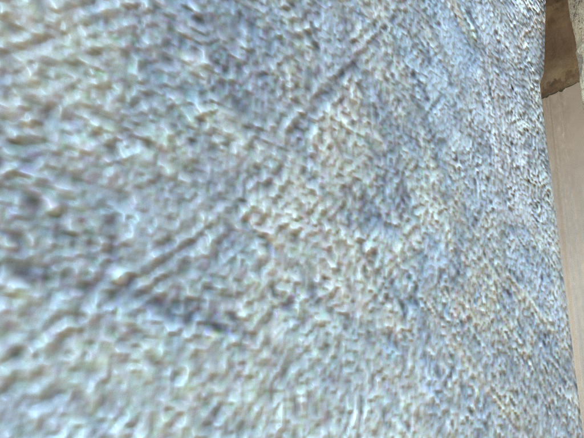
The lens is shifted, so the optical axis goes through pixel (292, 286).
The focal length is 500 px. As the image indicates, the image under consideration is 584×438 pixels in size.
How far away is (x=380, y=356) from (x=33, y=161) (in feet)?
0.76

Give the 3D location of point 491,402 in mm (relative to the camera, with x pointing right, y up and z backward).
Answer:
(164, -95, -412)

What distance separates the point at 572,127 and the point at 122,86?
1362cm

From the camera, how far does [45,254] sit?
21 cm

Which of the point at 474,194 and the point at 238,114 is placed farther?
the point at 474,194

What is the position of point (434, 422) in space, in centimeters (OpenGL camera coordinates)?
(10, -10, -36)

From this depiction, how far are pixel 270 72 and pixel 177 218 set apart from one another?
0.41 ft

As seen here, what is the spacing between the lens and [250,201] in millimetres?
288

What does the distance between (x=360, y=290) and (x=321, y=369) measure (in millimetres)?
65

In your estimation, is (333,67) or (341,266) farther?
(333,67)

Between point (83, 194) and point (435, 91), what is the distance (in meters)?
0.34

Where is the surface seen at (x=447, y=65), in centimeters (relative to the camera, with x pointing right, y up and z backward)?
(14, 21, -46)

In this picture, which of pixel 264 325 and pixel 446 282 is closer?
pixel 264 325

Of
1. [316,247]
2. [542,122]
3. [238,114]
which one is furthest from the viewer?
[542,122]

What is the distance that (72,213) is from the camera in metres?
0.22

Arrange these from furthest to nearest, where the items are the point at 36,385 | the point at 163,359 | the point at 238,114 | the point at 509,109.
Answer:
the point at 509,109 > the point at 238,114 > the point at 163,359 > the point at 36,385

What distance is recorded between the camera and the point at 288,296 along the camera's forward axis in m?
0.29

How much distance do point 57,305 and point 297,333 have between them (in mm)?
132

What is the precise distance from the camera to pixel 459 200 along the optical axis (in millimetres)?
436

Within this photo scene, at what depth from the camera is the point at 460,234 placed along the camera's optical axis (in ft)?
1.40

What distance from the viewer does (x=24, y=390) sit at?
0.65ft

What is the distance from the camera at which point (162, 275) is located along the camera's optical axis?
24 centimetres

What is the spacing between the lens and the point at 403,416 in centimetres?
34
